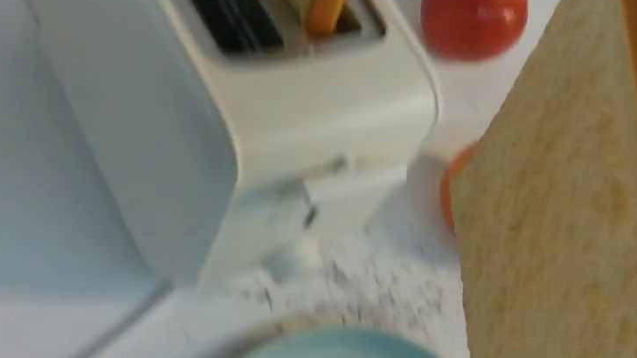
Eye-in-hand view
The image puts the toasted bread at <573, 239> at a depth of 154 mm.
The estimated depth of the spot at pixel <519, 299> from the camera is 187 mm.
In camera coordinates, the spot at pixel <248, 252> has a depth of 410 mm.
